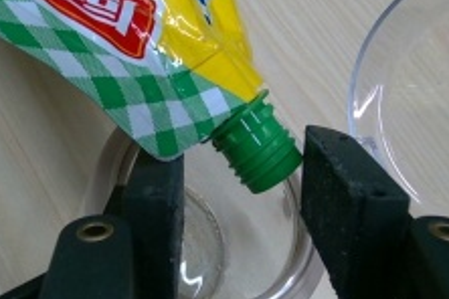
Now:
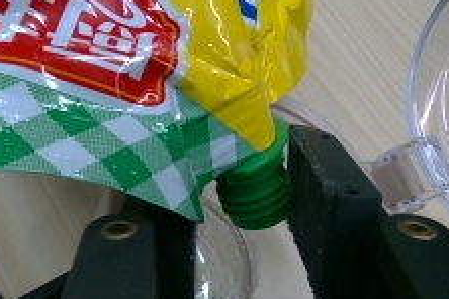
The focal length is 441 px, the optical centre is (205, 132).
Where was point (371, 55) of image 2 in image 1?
[343, 55]
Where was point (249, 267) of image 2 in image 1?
[222, 249]
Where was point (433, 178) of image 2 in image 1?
hidden
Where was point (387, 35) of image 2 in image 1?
[360, 36]
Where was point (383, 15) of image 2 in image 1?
[357, 17]
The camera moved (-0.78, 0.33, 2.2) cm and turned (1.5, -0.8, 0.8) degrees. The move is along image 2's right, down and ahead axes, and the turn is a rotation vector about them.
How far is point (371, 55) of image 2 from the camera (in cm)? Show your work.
In image 1: (343, 55)
Lens distortion: small
With the camera's turn undone = (343, 55) rotated by (-1.5, 0.8, -0.8) degrees = (348, 65)
Parallax in x = 348 - 371 = -23 px
Pixels from centre = 348 - 205 = 143 px
Depth = (focal length · move right - pixels from centre · move ahead) / parallax = (441 · (-0.78) - 143 · 2.2) / (-23) = (-343.98 - 314.6) / (-23) = -658.58 / (-23) = 28.6 cm
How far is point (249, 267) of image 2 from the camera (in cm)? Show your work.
In image 1: (222, 249)
Lens distortion: small
With the camera's turn undone = (222, 249) rotated by (-1.5, 0.8, -0.8) degrees = (230, 261)
Parallax in x = 230 - 249 = -19 px
Pixels from centre = 230 - 205 = 25 px
Depth = (focal length · move right - pixels from centre · move ahead) / parallax = (441 · (-0.78) - 25 · 2.2) / (-19) = (-343.98 - 55) / (-19) = -398.98 / (-19) = 21.0 cm
